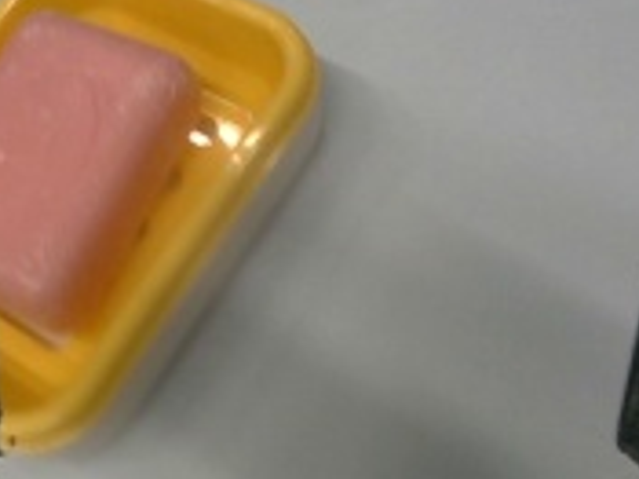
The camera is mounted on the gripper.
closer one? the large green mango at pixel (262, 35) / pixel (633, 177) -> I'd need a view that shows the large green mango, and this one doesn't.
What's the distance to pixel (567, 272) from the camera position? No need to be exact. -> Its depth is about 0.22 metres.
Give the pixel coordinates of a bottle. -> No bottle in view, so I can't say.
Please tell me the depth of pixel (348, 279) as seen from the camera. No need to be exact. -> It's about 0.22 metres away.
